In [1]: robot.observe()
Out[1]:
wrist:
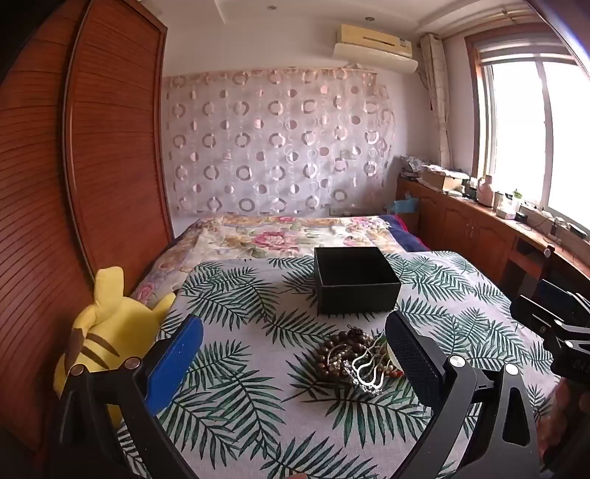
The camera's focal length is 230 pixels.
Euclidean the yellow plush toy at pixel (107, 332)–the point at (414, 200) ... 2.25 metres
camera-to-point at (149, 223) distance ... 1.04 metres
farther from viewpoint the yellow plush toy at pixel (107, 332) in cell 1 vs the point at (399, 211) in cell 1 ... The point at (399, 211) in cell 1
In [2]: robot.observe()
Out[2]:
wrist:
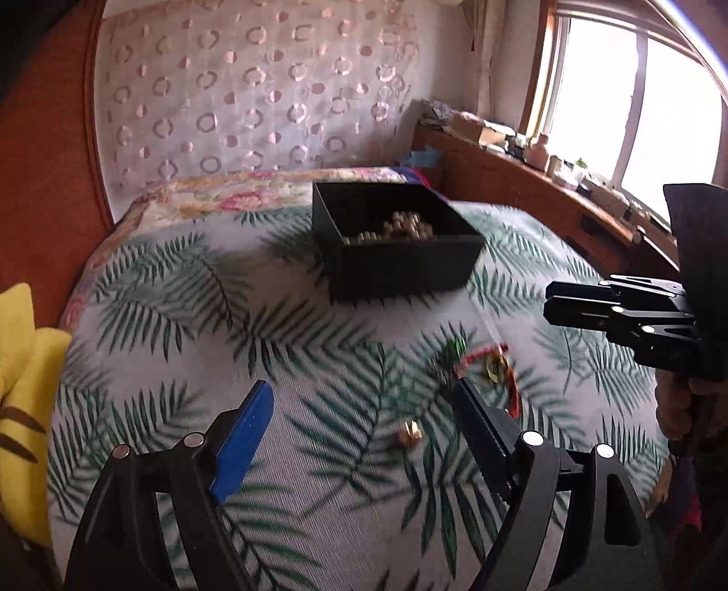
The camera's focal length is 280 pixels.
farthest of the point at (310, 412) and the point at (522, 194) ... The point at (522, 194)
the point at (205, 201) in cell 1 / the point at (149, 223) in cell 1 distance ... 1.16 metres
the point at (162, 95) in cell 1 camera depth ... 1.58 metres
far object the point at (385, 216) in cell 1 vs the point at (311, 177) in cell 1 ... The point at (311, 177) in cell 1
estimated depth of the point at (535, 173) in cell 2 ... 1.19 metres
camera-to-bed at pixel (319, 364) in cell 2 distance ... 0.18 metres
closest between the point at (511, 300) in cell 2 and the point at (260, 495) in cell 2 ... The point at (260, 495) in cell 2
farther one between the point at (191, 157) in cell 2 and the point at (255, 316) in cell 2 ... The point at (191, 157) in cell 2
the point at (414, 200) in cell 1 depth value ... 1.86 metres
